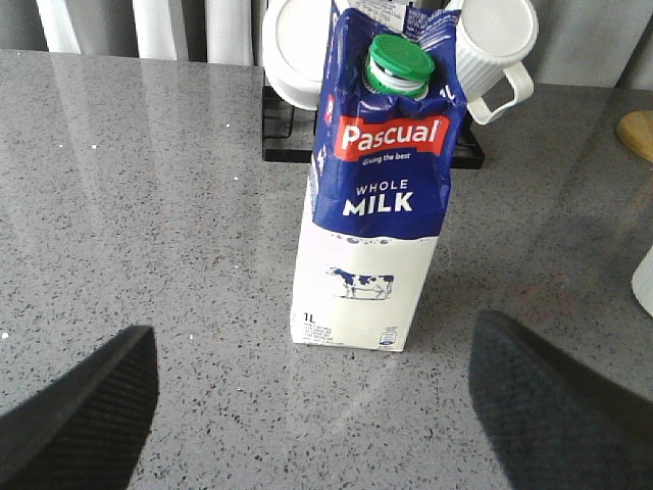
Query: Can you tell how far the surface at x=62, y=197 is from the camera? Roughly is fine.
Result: About 16 in.
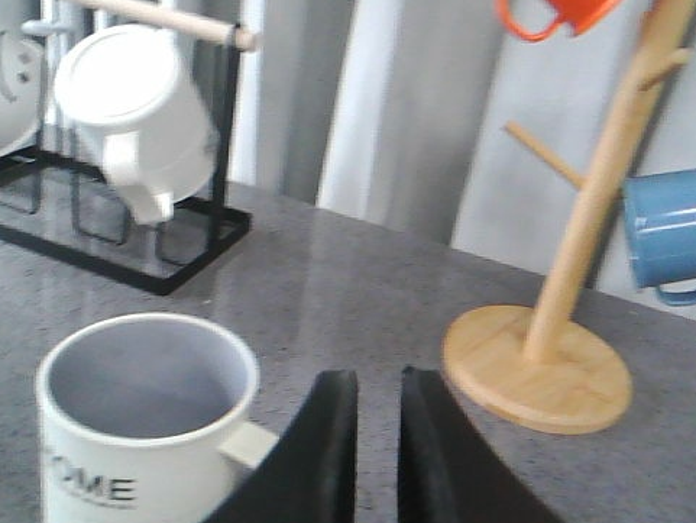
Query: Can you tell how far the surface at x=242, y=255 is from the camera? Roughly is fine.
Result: About 23 in.
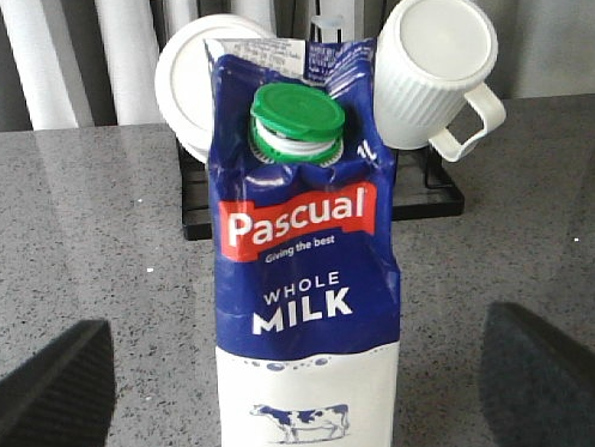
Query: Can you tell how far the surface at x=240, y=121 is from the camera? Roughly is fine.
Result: About 7 in.
